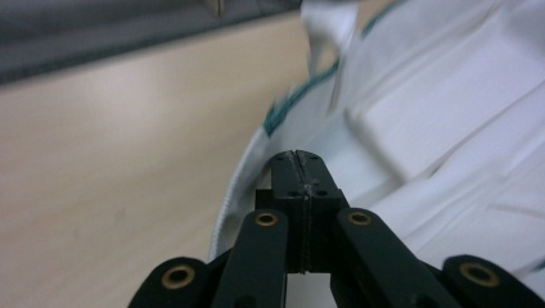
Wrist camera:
1. Locate the bag with one point.
449,128
